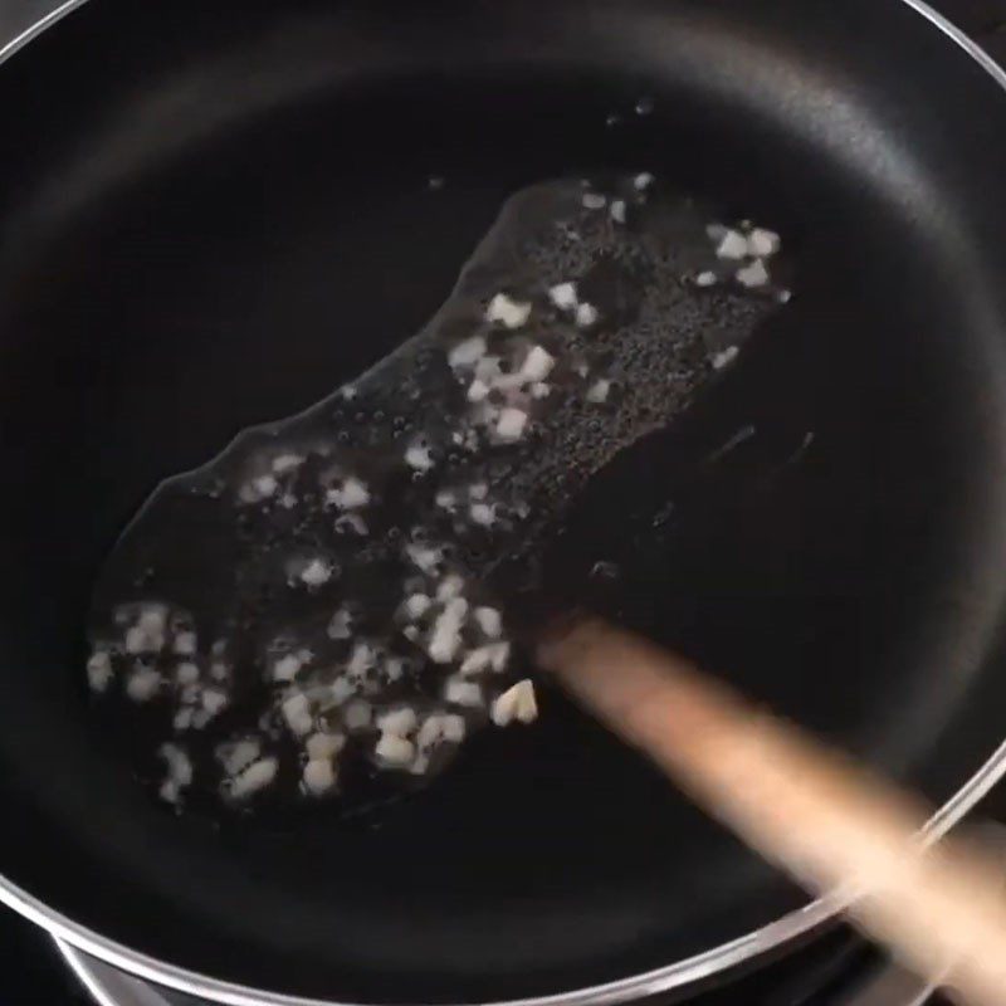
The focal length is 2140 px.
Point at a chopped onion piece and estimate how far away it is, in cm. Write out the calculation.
Position in the image: (448, 631)
Edge pixels: (436, 663), (459, 597)
Apparent size = √((459 - 436)² + (663 - 597)²) = 70 px
Actual size ≈ 1.4 cm
Depth = focal length · actual size / apparent size = 2140 · 1.4 / 70 = 42.8 cm
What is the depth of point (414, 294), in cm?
48.3
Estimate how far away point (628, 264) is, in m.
0.480
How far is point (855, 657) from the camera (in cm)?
42.7
